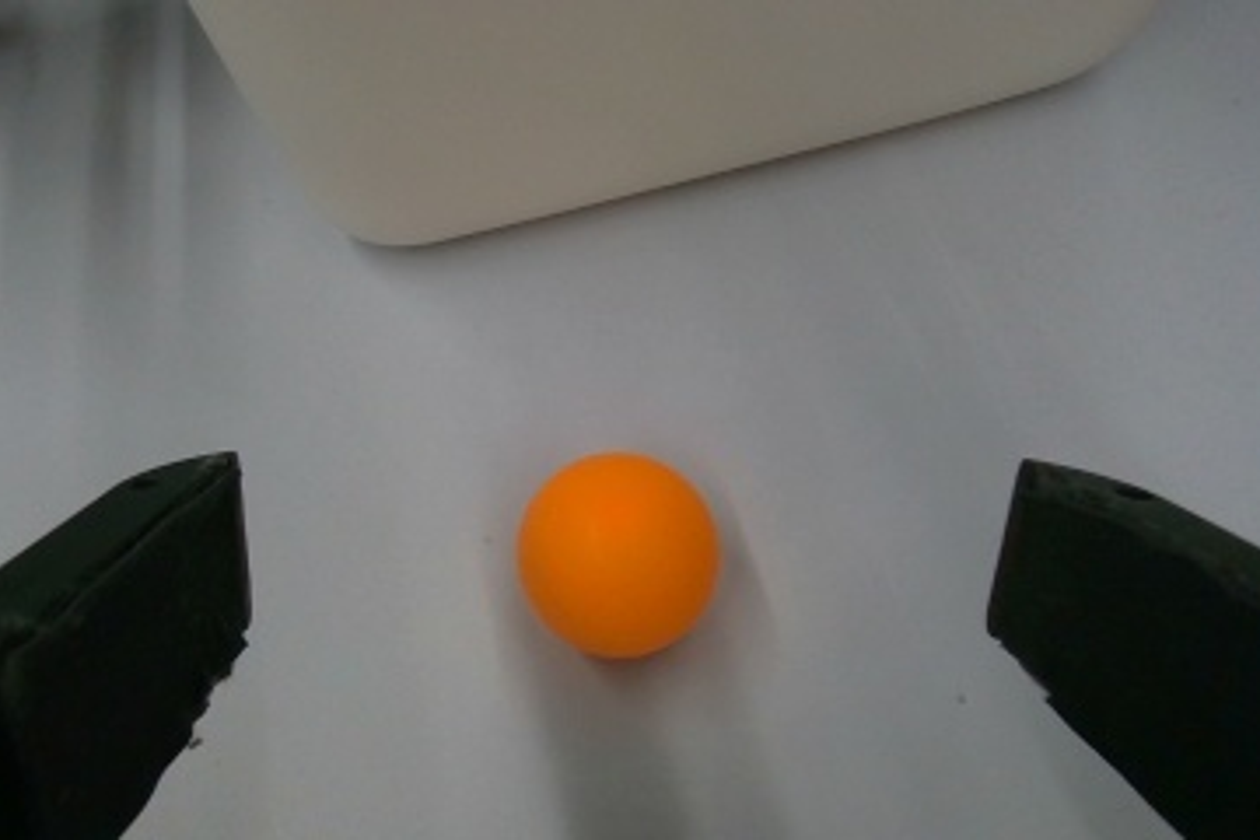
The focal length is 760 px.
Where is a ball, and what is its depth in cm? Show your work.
Location: (614, 558)
Edge pixels: (546, 483), (692, 629)
Size in pixels = √((692 − 546)² + (629 − 483)²) = 206 px
Real size ≈ 3.9 cm
Distance from the camera = focal length × real size / size in pixels = 760 × 3.9 / 206 = 14.4 cm
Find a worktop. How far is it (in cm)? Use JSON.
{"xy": [890, 351], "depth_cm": 19.1}
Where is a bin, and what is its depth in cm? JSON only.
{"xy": [642, 85], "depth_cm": 17.7}
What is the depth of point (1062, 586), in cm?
7.6
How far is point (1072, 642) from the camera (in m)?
0.076
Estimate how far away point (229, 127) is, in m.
0.255
